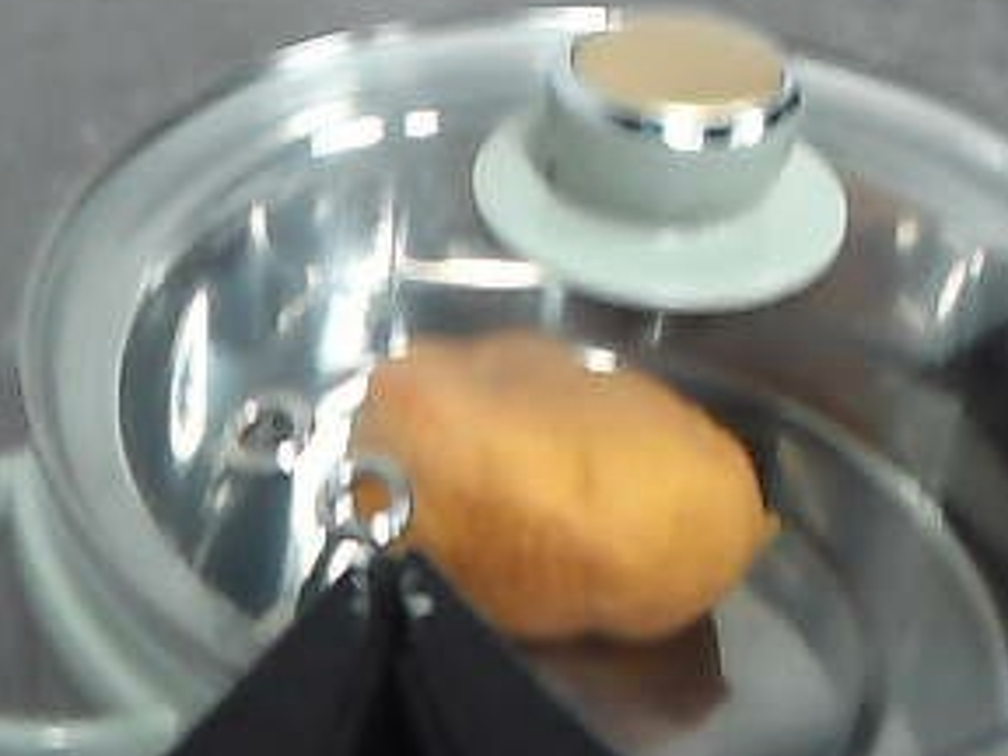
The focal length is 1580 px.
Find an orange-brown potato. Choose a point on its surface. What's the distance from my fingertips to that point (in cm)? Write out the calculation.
Where the fingertips would meet: pixel (385, 606), depth ≈ 13.3 cm
Orange-brown potato: pixel (589, 502), depth ≈ 33.1 cm
Ahead = object depth - fingertip depth = 33.1 - 13.3 = 19.8 cm
Right of the fingertips ≈ 4.2 cm
Down from the fingertips ≈ 1.8 cm
Straight-line distance = √(ahead² + right² + down²) = √(19.8² + 4.2² + 1.8²) = 20.3 cm
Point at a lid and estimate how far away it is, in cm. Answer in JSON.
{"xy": [1002, 407], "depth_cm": 37.1}
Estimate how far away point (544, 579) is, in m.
0.335
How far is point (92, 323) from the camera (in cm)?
31.9
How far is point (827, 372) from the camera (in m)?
0.403
